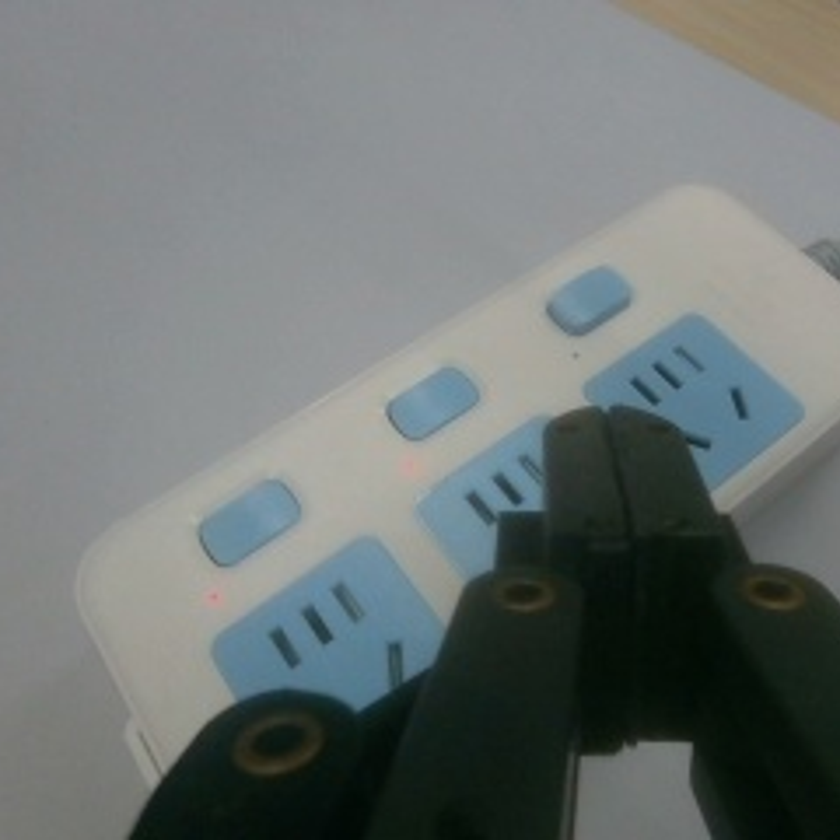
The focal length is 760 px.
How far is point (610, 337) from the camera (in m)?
0.166
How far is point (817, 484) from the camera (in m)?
0.182
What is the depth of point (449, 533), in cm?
14.3
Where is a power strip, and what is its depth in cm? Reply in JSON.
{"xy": [278, 579], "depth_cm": 13.7}
